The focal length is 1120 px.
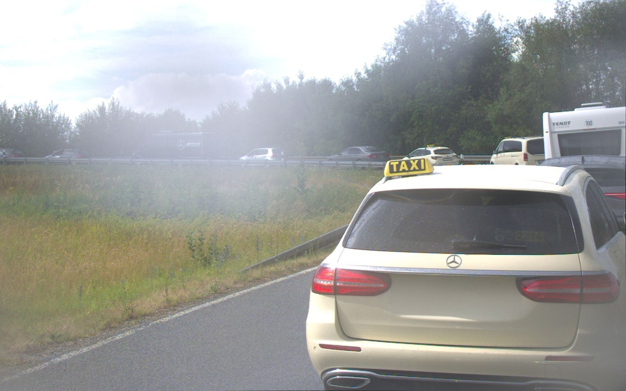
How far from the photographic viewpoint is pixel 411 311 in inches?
216

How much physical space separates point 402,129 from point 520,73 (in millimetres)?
8826

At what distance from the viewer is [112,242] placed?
773 inches

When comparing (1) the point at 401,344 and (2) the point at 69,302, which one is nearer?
(1) the point at 401,344

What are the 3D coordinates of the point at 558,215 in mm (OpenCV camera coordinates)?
(1248, 121, 5636)

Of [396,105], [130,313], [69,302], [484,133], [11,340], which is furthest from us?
[396,105]

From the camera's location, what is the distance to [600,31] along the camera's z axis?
71222 mm

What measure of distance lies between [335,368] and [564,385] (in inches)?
45.8

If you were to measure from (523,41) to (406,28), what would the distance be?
8.44 metres

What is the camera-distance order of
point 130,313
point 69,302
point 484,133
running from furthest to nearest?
point 484,133 → point 69,302 → point 130,313

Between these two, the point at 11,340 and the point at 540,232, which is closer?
the point at 540,232

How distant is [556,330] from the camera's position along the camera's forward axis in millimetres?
5492

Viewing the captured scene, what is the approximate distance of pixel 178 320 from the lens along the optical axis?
35.3ft

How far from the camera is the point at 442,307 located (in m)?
5.65

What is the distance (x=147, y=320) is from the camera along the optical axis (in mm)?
10617

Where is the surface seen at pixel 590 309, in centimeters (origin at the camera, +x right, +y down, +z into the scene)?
(137, 57, 545)

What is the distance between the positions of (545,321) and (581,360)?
0.26 meters

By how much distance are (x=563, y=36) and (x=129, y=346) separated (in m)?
66.3

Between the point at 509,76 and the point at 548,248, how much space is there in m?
70.1

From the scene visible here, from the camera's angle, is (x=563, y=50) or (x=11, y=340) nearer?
(x=11, y=340)

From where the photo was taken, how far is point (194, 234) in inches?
909

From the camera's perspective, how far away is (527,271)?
558cm

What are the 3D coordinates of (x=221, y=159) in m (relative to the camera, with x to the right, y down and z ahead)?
(-6.24, -2.20, 78.08)
